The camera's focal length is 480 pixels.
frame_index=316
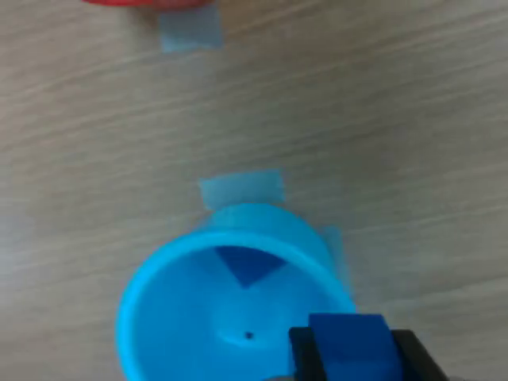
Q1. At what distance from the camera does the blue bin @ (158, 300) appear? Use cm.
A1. about 22.0cm

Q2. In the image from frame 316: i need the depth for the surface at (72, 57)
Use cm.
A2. about 25.1cm

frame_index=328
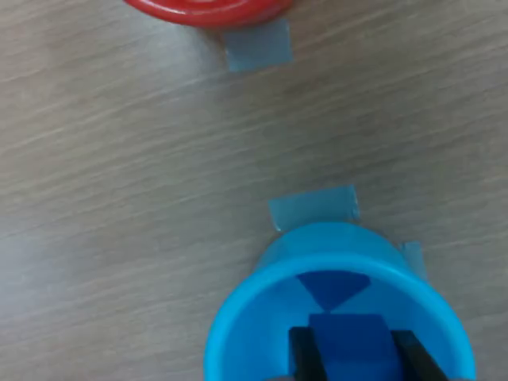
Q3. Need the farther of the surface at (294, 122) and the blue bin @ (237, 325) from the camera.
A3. the surface at (294, 122)

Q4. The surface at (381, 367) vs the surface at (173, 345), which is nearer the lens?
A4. the surface at (381, 367)

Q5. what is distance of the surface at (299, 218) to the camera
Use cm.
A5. about 24.8cm

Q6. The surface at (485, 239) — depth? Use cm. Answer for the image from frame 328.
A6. about 23.7cm

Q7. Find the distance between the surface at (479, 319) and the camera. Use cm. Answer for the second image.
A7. about 24.6cm

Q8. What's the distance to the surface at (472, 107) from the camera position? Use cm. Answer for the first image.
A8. about 23.2cm

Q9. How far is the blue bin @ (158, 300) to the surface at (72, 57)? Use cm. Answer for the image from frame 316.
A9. about 13.2cm

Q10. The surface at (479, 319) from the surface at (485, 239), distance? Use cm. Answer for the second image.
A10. about 4.2cm

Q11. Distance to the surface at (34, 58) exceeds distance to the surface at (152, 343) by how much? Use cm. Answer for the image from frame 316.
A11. about 3.5cm

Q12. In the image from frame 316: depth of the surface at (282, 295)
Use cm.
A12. about 26.3cm

